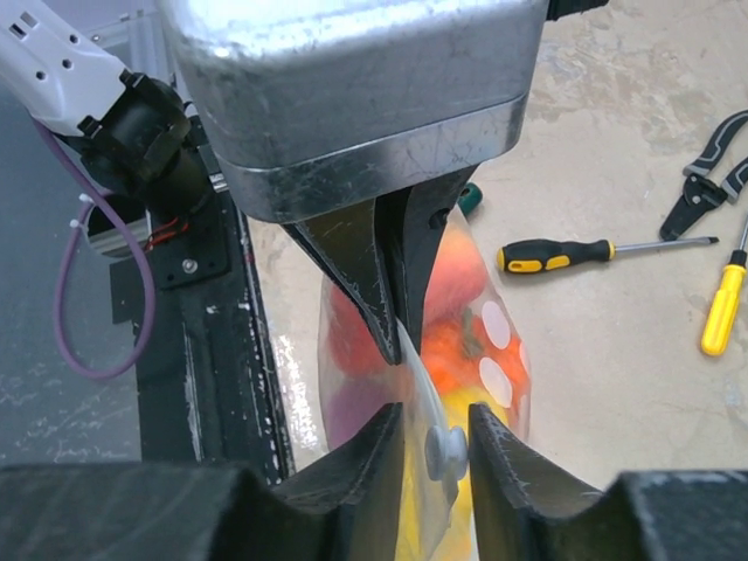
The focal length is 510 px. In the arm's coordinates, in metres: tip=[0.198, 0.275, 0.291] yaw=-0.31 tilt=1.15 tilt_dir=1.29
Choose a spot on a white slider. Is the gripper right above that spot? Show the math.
White slider: at (445, 450)
Spot straight below the gripper: (439, 422)
Error right in the image ~ 0.002 m
Error up in the image ~ -0.009 m
Image right, in the arm's axes = (cos(yaw), sin(yaw)) = (cos(-0.31), sin(-0.31)) = (0.952, -0.305)
Image up, in the arm's axes = (-sin(yaw), cos(yaw)) = (0.305, 0.952)
Move = error right * image right + error up * image up = 0.002 * (0.952, -0.305) + (-0.009) * (0.305, 0.952) = (-0.001, -0.009) m
Goal = tip + move = (0.198, 0.275) + (-0.001, -0.009) = (0.197, 0.266) m
Length of the move = sqrt((-0.001)**2 + (-0.009)**2) = 0.009 m
Lined up (within 0.02 m)? 0.009 < 0.02, so yes
